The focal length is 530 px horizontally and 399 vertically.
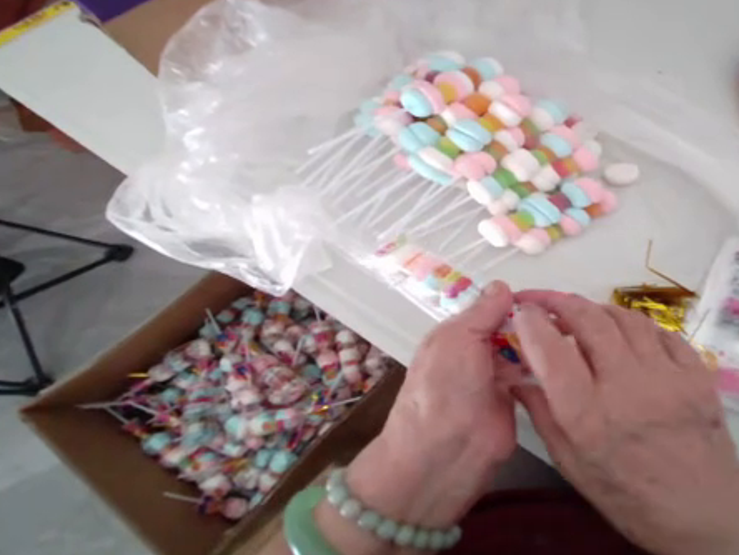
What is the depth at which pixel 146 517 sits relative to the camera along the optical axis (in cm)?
64.4

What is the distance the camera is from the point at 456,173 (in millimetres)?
358

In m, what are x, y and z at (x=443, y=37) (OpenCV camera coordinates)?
(0.063, -0.283, 0.433)

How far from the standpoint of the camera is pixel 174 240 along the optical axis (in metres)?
0.420

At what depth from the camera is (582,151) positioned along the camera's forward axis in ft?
1.167

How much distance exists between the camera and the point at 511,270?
388 mm

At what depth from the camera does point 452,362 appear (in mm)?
277

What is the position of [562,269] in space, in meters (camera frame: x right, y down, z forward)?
(0.142, -0.006, 0.380)

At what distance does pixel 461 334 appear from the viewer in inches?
11.44

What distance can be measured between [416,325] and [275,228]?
0.133 m

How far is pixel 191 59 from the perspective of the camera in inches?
15.67

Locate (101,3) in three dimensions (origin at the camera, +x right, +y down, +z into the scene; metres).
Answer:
(-0.181, -0.247, 0.364)

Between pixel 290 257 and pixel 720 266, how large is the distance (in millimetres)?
302

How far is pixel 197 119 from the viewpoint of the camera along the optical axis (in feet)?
1.233

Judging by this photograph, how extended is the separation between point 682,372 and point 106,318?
1.166 m
